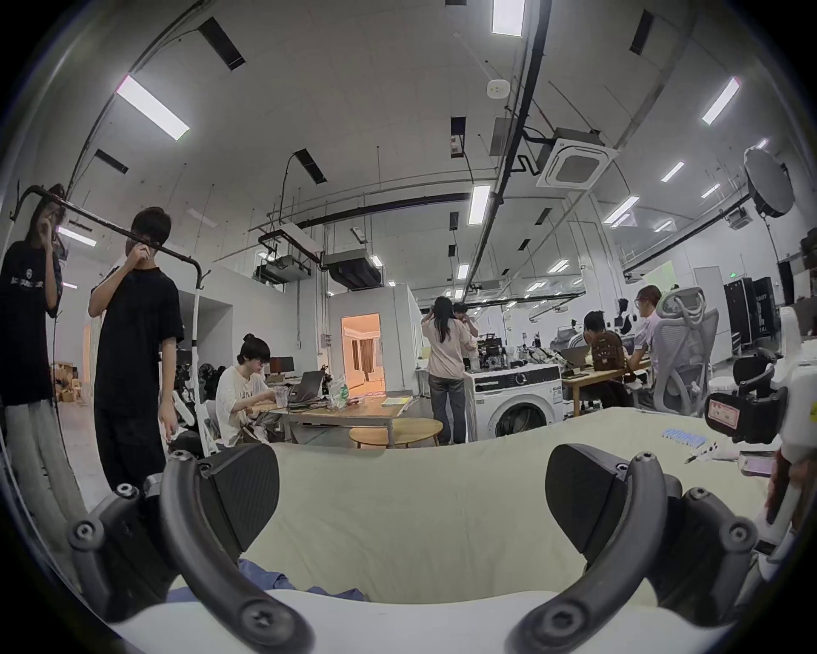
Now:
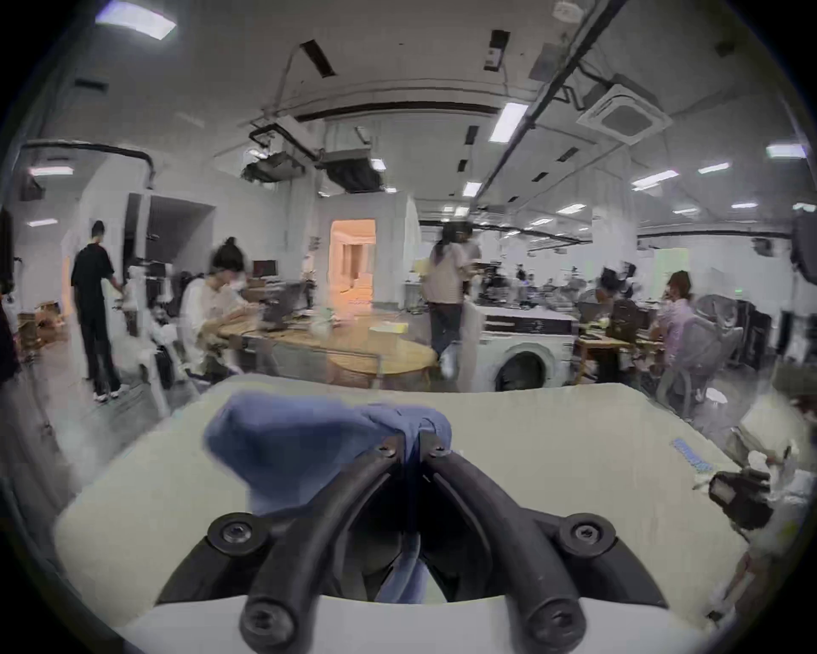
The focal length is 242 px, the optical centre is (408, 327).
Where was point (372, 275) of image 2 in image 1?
[382, 367]
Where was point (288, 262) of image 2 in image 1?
[303, 358]
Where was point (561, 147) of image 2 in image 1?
[535, 211]
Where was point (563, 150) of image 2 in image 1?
[538, 214]
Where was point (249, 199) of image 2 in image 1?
[262, 299]
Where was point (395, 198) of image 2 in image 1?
[394, 291]
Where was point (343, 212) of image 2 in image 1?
[349, 309]
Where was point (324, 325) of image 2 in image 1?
[342, 401]
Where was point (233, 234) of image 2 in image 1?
[250, 331]
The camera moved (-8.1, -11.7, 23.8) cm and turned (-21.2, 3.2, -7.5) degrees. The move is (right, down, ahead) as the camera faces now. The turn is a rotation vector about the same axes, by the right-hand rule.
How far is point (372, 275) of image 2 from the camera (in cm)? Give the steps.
In image 1: (382, 367)
Lens distortion: small
With the camera's turn undone = (382, 367) rotated by (21.2, -3.2, 7.5) degrees = (369, 272)
Disparity in x = 369 - 372 = -3 px, too small to triangulate
Depth ≈ 603.2 cm
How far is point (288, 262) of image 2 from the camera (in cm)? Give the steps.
In image 1: (303, 358)
Lens distortion: too large to triangulate
Depth ≈ 526.3 cm
